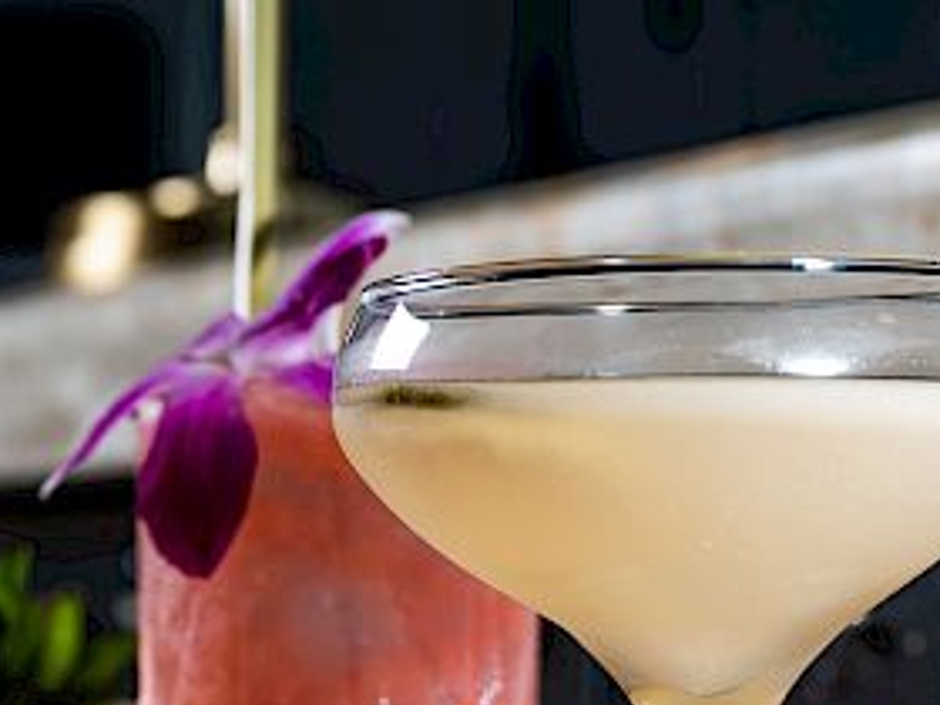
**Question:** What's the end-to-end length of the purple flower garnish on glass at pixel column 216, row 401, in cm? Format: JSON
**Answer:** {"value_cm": 7.0}

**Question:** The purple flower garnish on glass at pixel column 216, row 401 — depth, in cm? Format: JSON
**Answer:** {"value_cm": 88.2}

